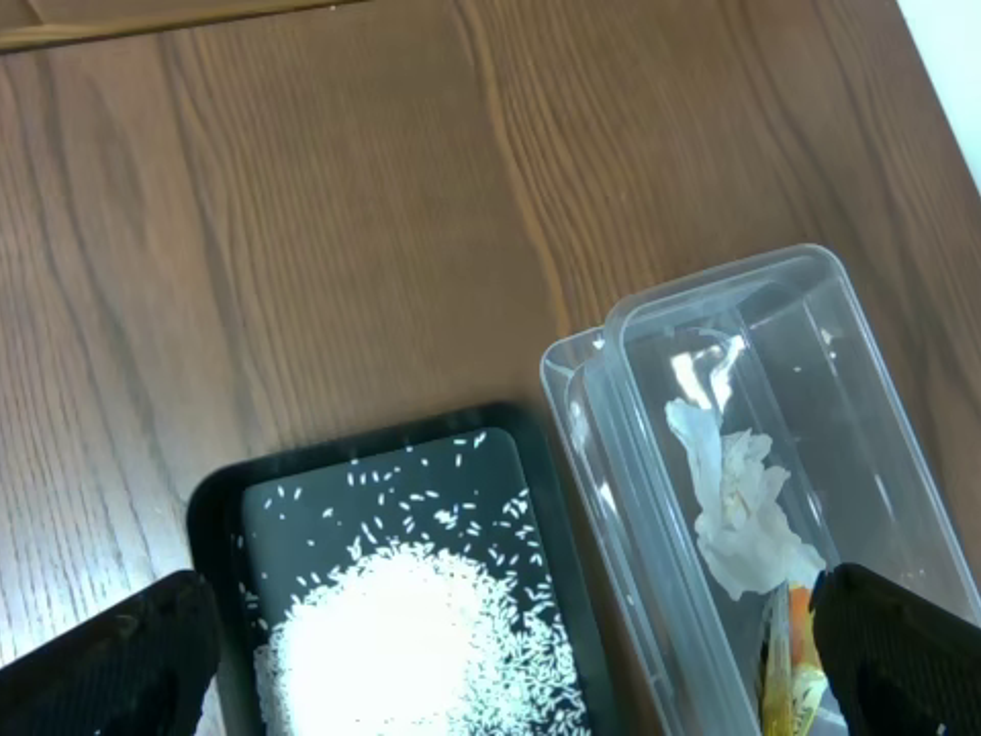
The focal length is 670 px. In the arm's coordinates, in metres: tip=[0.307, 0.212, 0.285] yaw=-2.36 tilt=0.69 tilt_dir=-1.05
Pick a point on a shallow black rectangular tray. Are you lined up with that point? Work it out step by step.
Shallow black rectangular tray: pixel (217, 512)
Going straight down, the gripper lands at: (402, 531)
Error right in the image ≈ -0.100 m
Error up in the image ≈ 0.010 m
Image right, in the arm's axes = (cos(yaw), sin(yaw)) = (cos(-2.36), sin(-2.36)) = (-0.710, -0.704)
Image up, in the arm's axes = (-sin(yaw), cos(yaw)) = (0.704, -0.710)
Move = error right * image right + error up * image up = -0.100 * (-0.710, -0.704) + 0.010 * (0.704, -0.710) = (0.078, 0.063) m
Goal = tip + move = (0.307, 0.212) + (0.078, 0.063) = (0.385, 0.275) m
Length of the move = sqrt(0.078^2 + 0.063^2) = 0.100 m
Lined up (within 0.02 m)? 0.100 >= 0.02, so no
